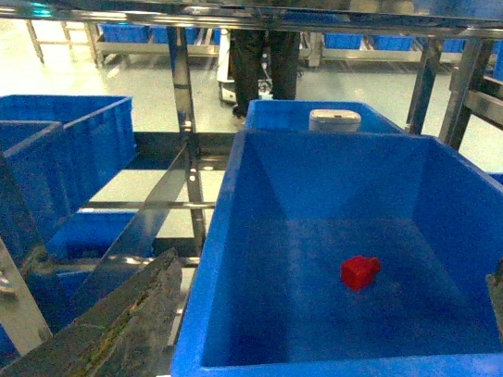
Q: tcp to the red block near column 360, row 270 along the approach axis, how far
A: Approximately 31.5 centimetres
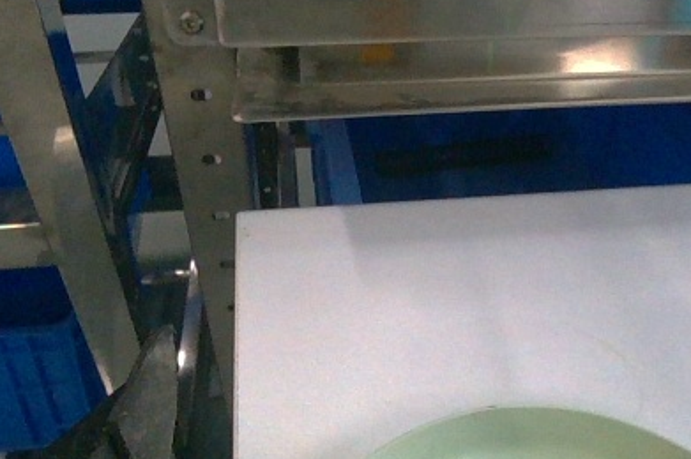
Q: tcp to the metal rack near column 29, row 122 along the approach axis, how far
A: Approximately 30.1 centimetres
